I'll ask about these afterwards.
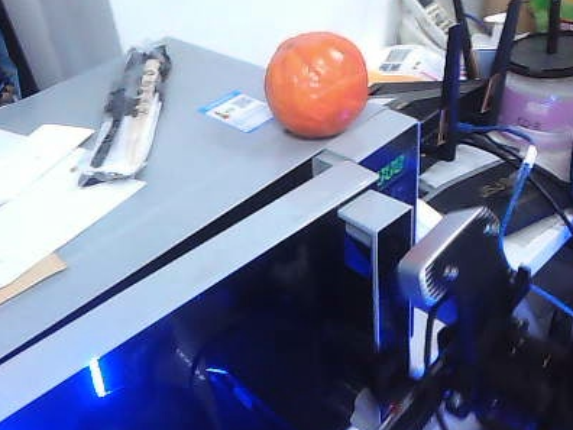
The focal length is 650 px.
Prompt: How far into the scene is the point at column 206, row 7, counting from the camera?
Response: 85.7 cm.

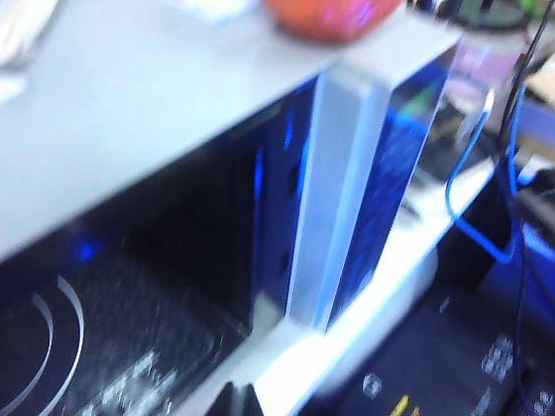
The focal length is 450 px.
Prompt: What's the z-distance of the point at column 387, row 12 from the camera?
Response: Approximately 19.9 cm.

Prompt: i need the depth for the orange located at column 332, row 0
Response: 18.4 cm from the camera.

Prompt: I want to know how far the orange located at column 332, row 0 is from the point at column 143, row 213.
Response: 11.3 cm or so.

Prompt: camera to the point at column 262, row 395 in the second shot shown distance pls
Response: I'd say 34.8 cm.

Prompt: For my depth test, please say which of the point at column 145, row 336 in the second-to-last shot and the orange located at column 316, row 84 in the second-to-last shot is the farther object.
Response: I think the orange located at column 316, row 84 in the second-to-last shot.

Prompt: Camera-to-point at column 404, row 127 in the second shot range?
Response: 24.7 cm from the camera.

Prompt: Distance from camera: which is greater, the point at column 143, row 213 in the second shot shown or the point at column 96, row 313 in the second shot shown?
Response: The point at column 96, row 313 in the second shot shown is farther.

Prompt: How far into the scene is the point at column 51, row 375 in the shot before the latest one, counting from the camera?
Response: Somewhere near 33.2 cm.

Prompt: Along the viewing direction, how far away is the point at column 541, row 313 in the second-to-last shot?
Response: Its depth is about 86.9 cm.

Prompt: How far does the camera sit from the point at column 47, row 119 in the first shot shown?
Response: I'd estimate 55.9 cm.

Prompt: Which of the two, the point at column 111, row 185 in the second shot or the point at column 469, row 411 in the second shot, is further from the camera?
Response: It's the point at column 469, row 411 in the second shot.

